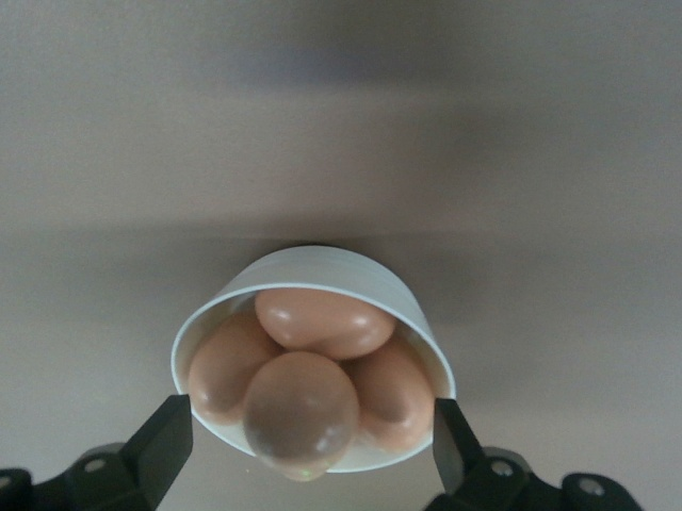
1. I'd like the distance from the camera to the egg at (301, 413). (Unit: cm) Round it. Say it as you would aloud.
fourteen centimetres
